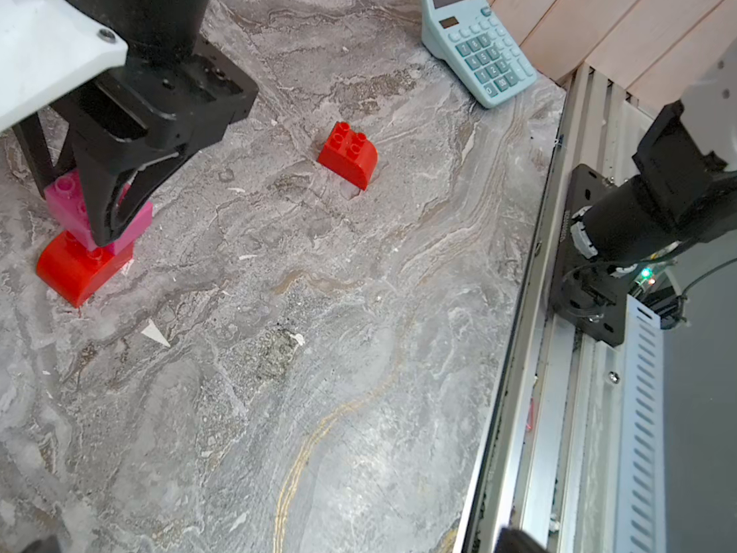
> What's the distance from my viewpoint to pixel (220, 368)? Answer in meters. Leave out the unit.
0.257
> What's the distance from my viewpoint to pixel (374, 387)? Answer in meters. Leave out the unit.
0.301
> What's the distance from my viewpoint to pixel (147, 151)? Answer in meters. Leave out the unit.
0.153
